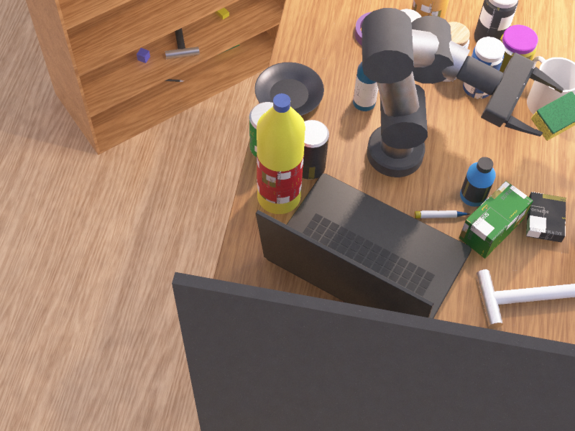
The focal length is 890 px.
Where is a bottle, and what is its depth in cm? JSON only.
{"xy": [279, 156], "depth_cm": 161.1}
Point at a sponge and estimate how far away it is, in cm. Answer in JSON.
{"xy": [555, 116], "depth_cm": 170.3}
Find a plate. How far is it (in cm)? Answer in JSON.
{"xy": [291, 84], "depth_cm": 195.0}
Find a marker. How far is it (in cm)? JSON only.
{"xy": [439, 214], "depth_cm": 177.8}
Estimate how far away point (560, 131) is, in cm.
171.6
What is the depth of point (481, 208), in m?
1.719
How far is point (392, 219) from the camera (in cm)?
177.2
